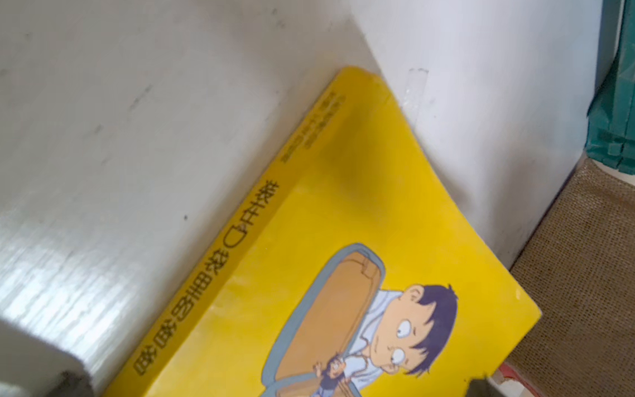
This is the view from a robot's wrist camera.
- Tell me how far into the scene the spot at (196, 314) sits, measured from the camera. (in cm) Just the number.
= 9.6
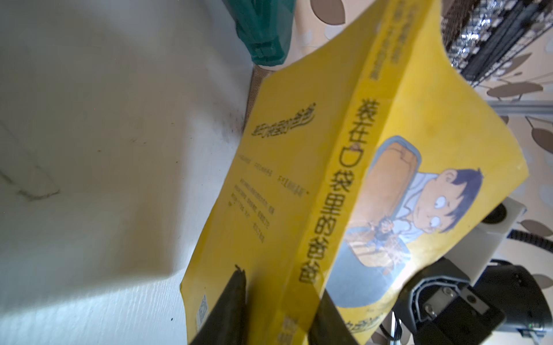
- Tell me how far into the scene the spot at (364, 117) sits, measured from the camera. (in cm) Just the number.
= 6.4
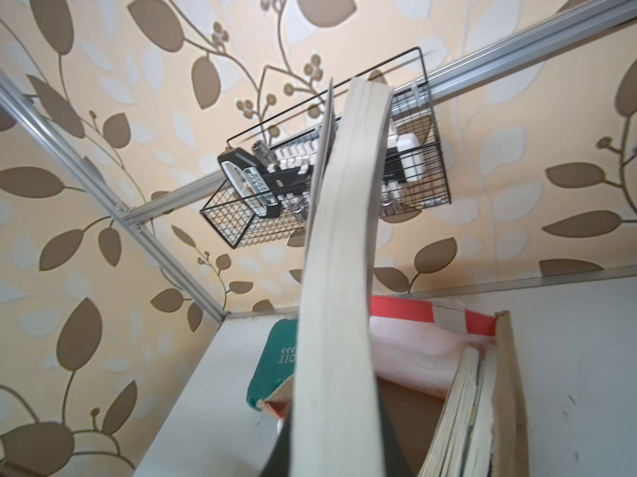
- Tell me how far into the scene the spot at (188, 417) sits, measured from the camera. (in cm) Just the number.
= 71.1
